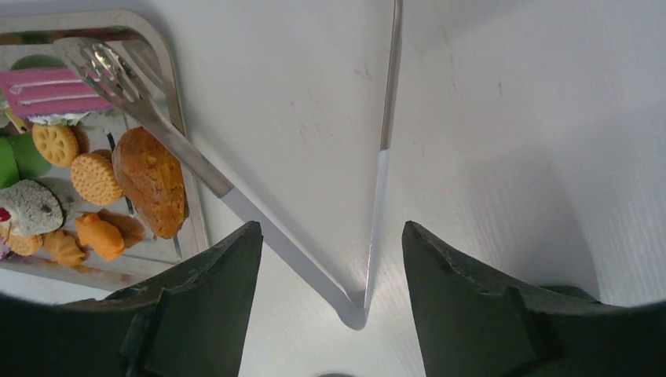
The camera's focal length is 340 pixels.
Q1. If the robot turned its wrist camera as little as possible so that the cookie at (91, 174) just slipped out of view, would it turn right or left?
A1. right

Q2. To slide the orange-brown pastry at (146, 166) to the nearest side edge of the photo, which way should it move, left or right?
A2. left

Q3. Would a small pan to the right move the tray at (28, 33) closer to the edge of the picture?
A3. yes

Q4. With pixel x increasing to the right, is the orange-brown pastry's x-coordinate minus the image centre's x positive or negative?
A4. negative

